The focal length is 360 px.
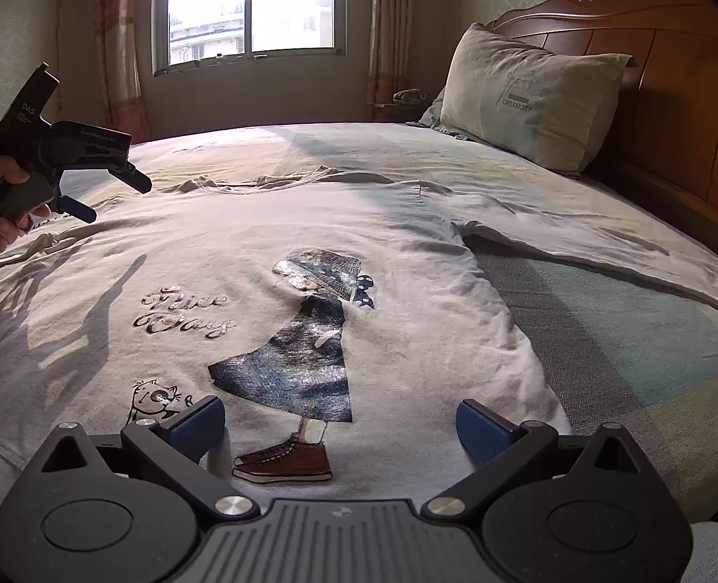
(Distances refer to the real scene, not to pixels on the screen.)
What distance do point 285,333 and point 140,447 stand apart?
13.1 centimetres

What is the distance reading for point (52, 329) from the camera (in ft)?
0.602

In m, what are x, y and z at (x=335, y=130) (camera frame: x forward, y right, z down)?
(1.086, -0.072, -0.521)

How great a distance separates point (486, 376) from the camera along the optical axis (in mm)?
170

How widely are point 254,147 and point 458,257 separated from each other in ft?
2.178

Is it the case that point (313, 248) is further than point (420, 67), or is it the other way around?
point (420, 67)

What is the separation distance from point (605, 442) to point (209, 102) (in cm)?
277.4

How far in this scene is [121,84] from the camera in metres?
1.821

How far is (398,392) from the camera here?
0.160 meters

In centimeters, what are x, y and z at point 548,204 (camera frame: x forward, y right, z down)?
(46.7, 27.8, -13.0)

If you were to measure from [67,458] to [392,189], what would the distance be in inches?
17.01

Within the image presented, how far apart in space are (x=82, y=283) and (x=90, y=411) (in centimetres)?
15.9

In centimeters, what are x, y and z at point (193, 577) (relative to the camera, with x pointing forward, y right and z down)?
(3.4, -2.3, 3.9)

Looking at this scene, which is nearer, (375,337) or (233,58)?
(375,337)

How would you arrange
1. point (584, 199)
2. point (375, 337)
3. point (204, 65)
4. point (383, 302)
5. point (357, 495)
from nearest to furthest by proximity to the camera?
1. point (357, 495)
2. point (375, 337)
3. point (383, 302)
4. point (584, 199)
5. point (204, 65)

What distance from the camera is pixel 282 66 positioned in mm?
2155

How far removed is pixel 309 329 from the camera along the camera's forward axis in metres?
0.199

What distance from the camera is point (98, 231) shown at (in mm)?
346

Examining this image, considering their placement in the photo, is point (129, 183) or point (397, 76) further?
point (397, 76)

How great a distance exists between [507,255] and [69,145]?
1.284 feet

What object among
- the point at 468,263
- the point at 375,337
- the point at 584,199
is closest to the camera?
the point at 375,337

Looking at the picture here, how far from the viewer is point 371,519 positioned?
5.2 cm

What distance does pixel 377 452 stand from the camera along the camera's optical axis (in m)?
0.132
